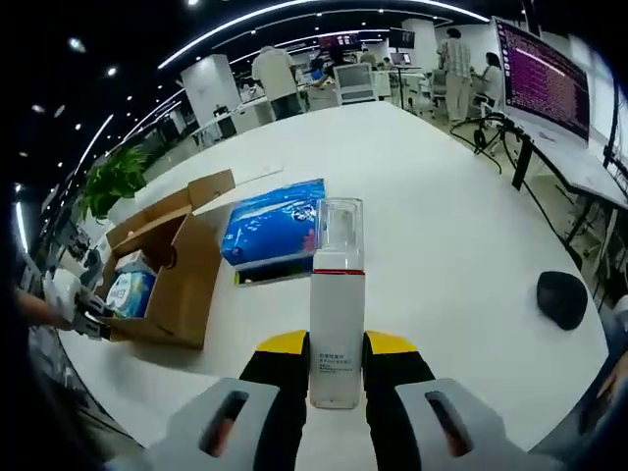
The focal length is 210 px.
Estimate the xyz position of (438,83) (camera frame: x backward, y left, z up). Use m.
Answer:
(-2.237, -1.702, 2.467)

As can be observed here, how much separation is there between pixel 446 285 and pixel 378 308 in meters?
0.08

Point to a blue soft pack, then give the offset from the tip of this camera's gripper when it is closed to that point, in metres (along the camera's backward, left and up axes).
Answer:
(273,228), offset (-0.089, 0.073, 0.068)

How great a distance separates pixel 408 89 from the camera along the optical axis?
2.93m

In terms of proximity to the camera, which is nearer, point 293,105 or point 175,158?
point 293,105

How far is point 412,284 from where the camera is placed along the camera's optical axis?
0.20m

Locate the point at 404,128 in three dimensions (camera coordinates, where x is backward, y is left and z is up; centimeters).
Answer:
(-50.8, -21.5, 32.3)

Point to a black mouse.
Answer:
[563,297]

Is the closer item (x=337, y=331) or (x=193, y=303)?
(x=337, y=331)

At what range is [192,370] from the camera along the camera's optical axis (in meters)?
0.17

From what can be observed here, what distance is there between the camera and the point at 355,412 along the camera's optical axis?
0.13 m

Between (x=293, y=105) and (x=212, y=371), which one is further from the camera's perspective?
(x=293, y=105)

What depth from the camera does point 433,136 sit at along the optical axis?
44.6 centimetres

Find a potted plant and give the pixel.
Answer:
(110, 182)

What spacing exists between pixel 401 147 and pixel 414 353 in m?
0.44

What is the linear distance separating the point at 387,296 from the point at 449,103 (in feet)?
11.69

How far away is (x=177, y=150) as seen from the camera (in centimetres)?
406.5

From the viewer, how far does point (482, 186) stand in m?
0.28

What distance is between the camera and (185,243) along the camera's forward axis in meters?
0.21

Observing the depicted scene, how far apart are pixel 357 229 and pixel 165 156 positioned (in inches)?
256.54

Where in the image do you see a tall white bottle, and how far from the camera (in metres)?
[337, 314], 0.098 metres

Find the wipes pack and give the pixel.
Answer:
[130,292]

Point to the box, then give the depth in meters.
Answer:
(162, 270), 0.163 meters
